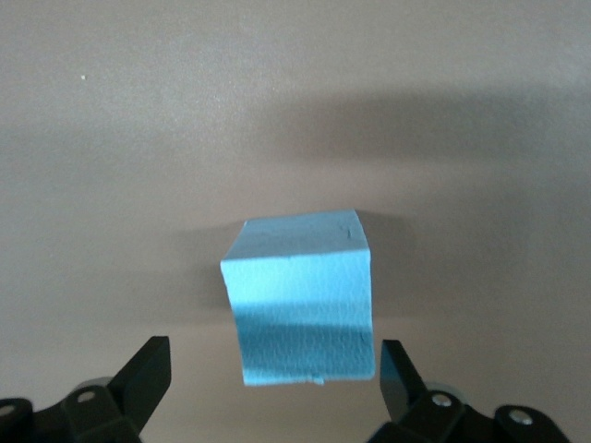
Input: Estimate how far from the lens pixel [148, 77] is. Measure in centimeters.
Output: Roughly 17.4 centimeters from the viewpoint.
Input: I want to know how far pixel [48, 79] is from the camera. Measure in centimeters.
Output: Depth: 17.7 centimeters.
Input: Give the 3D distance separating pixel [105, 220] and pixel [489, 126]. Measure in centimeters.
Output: It comes to 20.5 centimeters.
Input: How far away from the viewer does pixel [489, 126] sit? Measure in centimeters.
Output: Pixel [489, 126] sits about 17.1 centimeters away.
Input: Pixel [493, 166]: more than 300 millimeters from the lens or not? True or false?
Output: False
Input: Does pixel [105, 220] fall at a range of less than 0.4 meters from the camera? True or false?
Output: True
